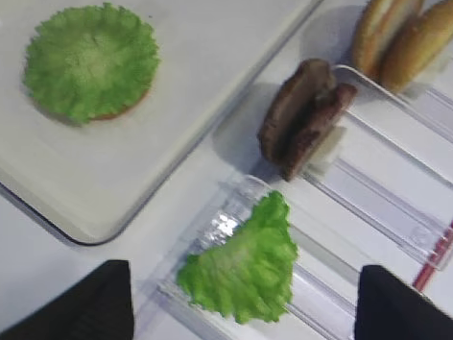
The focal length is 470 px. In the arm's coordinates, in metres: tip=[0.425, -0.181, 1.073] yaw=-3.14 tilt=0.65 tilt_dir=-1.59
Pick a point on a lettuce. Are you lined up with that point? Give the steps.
Lettuce: pixel (239, 279)
Where the gripper would land if it went straight down: (240, 308)
Error right in the image ≈ -0.001 m
Error up in the image ≈ 0.020 m
Image right, in the arm's axes = (cos(yaw), sin(yaw)) = (cos(-3.14), sin(-3.14)) = (-1.000, -0.002)
Image up, in the arm's axes = (-sin(yaw), cos(yaw)) = (0.002, -1.000)
Move = error right × image right + error up × image up = -0.001 × (-1.000, -0.002) + 0.020 × (0.002, -1.000) = (0.001, -0.020) m
Target = tip + move = (0.425, -0.181) + (0.001, -0.020) = (0.426, -0.201) m
Length of the move = √(0.001² + (-0.020)²) = 0.02002 m
Lined up (within 0.02 m)? 0.02002 ≥ 0.02, so no
